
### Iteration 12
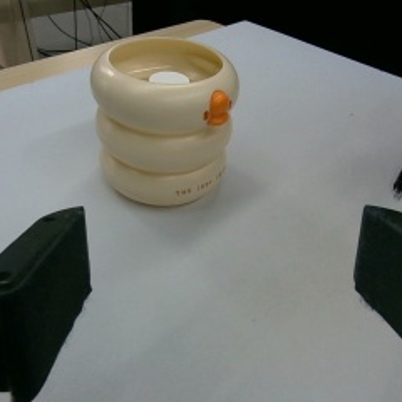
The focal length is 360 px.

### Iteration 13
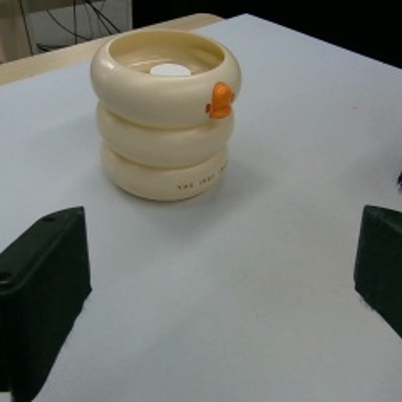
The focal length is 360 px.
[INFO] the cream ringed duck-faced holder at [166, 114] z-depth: 22 cm
